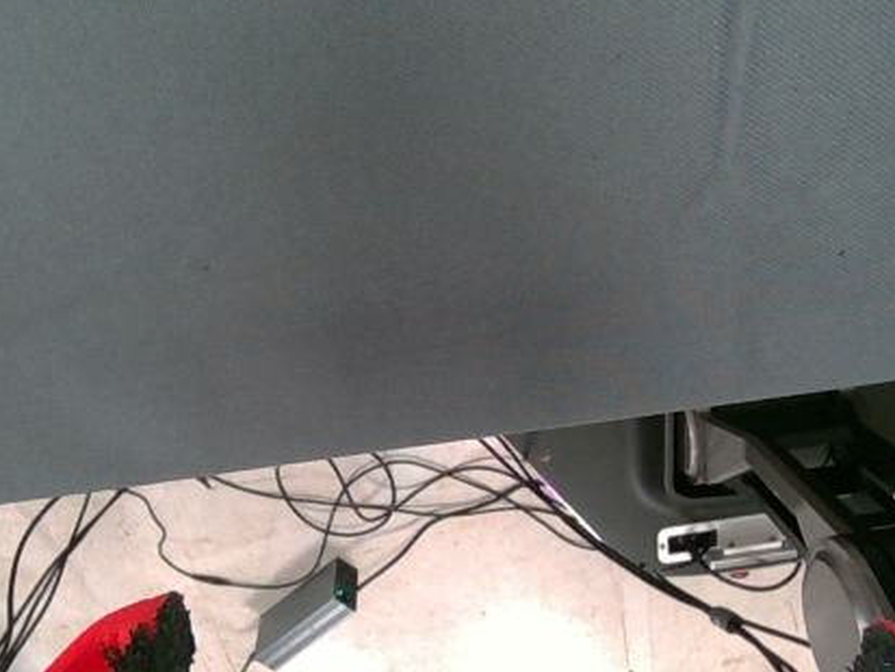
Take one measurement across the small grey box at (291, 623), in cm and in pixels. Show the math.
Physical span ≈ 21.7 cm
Edges: (256, 650), (356, 577)
Apparent span = sqrt((356 - 256)^2 + (650 - 577)^2) = 124 px
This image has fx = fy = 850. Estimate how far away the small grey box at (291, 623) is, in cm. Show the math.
Depth = focal length * physical span / apparent span = 850 * 21.7 / 124 = 148.8 cm
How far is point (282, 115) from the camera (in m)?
0.185
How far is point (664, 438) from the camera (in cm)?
94.2
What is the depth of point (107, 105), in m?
0.181
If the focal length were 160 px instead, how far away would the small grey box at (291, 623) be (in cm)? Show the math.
Depth = focal length * physical span / apparent span = 160 * 21.7 / 124 = 28.0 cm
